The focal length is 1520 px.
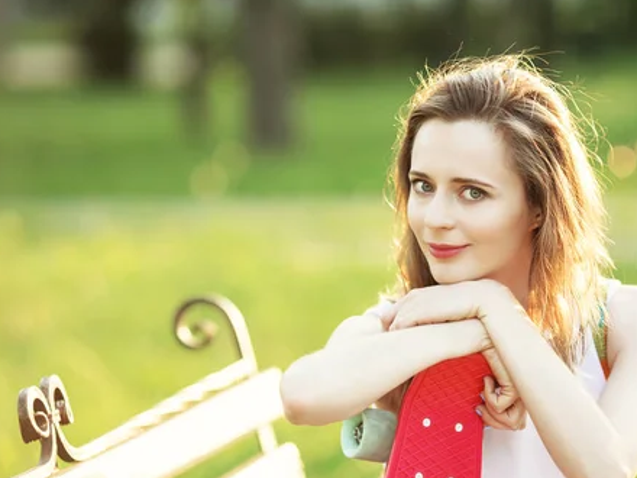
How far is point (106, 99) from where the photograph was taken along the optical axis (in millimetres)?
31248

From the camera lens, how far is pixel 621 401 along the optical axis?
2377 millimetres

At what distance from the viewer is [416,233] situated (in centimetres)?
242

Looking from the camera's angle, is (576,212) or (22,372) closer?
(576,212)

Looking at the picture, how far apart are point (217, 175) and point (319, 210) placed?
138 inches

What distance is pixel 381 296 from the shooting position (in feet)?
8.62

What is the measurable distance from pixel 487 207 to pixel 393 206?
41 centimetres

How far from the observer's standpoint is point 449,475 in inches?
89.5

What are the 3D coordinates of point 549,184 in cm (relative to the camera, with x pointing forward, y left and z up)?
(236, -36, 8)

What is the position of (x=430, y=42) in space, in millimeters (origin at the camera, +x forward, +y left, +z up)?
(36657, -2713, 4743)

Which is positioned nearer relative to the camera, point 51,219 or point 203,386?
point 203,386

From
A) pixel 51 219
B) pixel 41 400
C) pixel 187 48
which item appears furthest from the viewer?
pixel 187 48

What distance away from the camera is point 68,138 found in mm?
22726

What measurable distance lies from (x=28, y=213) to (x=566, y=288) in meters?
12.1

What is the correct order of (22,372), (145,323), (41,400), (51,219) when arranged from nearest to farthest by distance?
1. (41,400)
2. (22,372)
3. (145,323)
4. (51,219)

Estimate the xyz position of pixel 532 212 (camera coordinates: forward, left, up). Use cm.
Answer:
(241, -34, 4)

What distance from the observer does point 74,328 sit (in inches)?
347

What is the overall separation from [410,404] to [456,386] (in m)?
0.08

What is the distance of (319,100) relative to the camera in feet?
97.2

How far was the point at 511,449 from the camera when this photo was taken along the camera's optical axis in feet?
7.98

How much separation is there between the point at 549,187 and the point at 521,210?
0.19 ft

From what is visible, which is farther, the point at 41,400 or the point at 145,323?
the point at 145,323

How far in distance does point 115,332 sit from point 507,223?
651 cm
